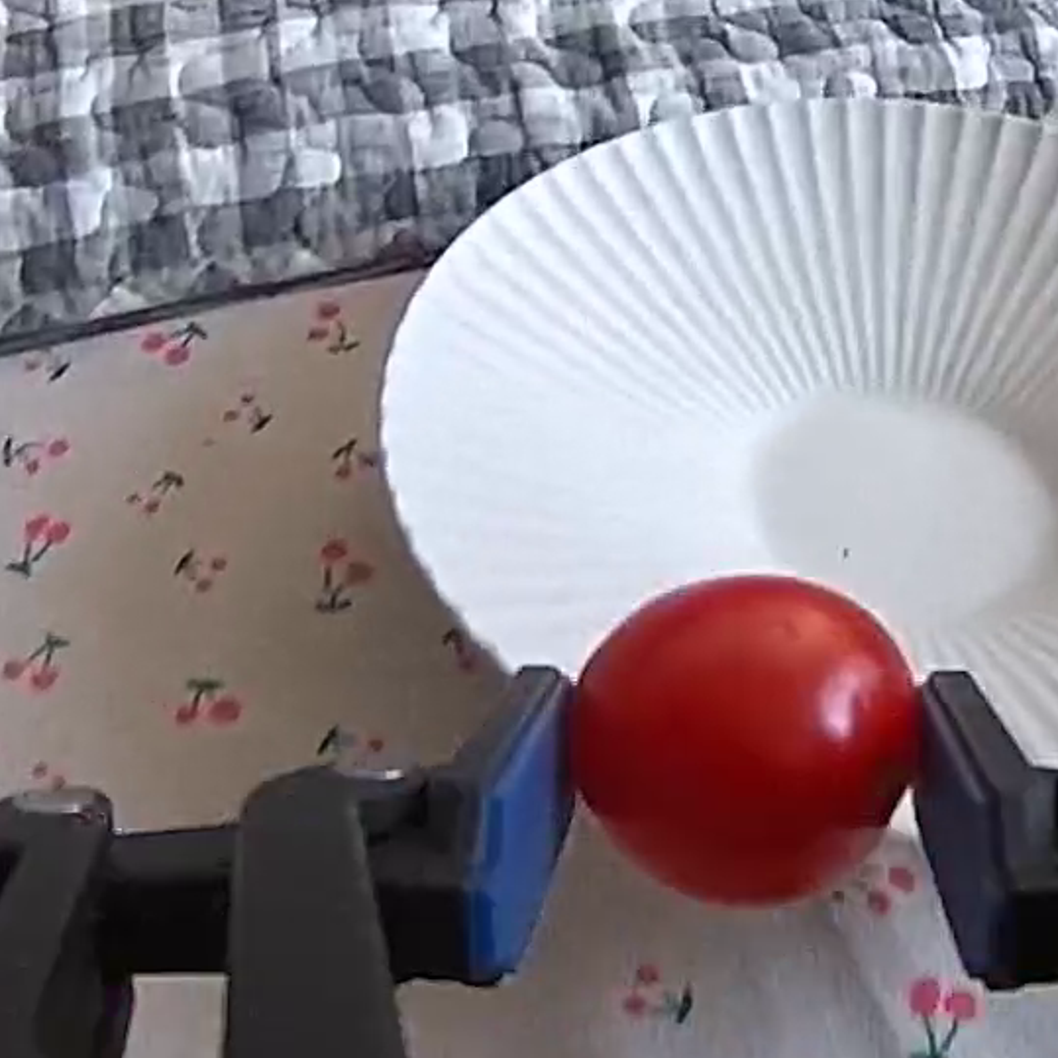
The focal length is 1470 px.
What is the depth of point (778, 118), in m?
0.371
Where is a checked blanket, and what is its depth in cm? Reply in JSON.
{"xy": [79, 18], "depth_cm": 37.6}
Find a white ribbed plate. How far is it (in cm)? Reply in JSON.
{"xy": [962, 317], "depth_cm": 35.3}
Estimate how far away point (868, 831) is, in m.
0.136
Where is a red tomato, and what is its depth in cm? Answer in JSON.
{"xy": [744, 737], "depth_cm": 13.3}
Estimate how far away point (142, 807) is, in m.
0.262
